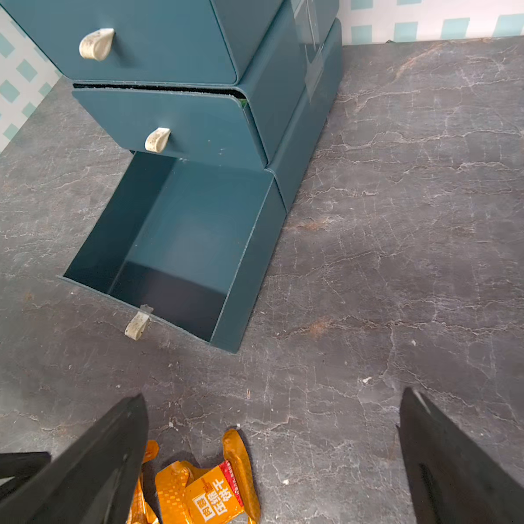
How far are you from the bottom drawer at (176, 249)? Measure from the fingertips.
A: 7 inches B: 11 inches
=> B: 11 inches
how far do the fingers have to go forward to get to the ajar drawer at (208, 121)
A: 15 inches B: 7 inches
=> B: 7 inches
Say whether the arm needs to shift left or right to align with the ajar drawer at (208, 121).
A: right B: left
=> B: left
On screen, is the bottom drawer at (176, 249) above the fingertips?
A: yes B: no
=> A: yes
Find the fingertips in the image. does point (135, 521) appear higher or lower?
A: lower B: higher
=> A: lower
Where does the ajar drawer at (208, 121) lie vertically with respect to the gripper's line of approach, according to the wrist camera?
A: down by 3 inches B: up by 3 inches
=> B: up by 3 inches
